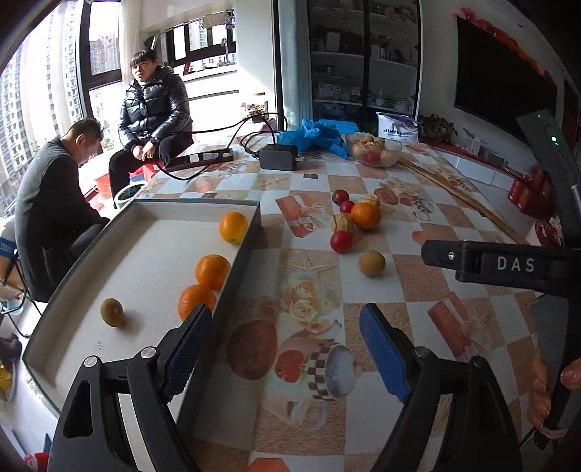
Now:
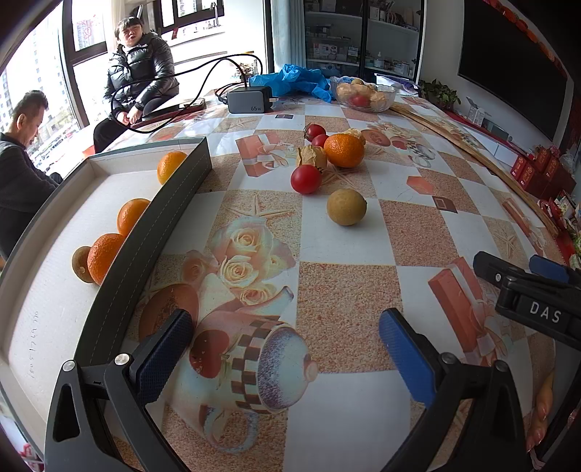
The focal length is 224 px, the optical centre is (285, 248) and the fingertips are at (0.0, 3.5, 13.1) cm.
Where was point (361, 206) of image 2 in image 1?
[382, 262]
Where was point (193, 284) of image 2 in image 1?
[269, 320]
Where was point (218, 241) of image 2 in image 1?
[283, 289]
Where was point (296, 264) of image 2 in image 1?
[341, 305]
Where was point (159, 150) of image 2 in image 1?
[213, 206]
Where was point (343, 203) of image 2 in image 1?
[369, 262]
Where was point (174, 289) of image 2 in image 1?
[255, 324]
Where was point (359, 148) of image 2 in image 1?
[378, 214]
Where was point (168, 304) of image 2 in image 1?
[251, 334]
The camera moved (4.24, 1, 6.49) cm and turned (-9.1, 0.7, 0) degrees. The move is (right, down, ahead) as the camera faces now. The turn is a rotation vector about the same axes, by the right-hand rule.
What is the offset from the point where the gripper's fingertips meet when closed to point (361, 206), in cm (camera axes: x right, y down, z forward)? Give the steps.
Same point in image 1: (382, 262)
Lens distortion: too large to triangulate
Depth by eye: about 14.2 cm
Right of the camera: about 5.1 cm
Down from the camera: about -2.8 cm
Offset = (right, down, depth) - fingertips = (5.1, -2.8, 14.2) - (0.0, 3.5, 13.1) = (5.1, -6.3, 1.1) cm
Between the fingers? no
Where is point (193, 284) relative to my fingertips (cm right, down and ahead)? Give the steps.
Same point in image 1: (269, 320)
Lens distortion: too large to triangulate
Depth by eye: about 13.1 cm
Right of the camera: about -5.8 cm
Down from the camera: about 2.2 cm
Offset = (right, down, depth) - fingertips = (-5.8, 2.2, 13.1) - (0.0, 3.5, 13.1) = (-5.8, -1.3, 0.0) cm
Between the fingers? no
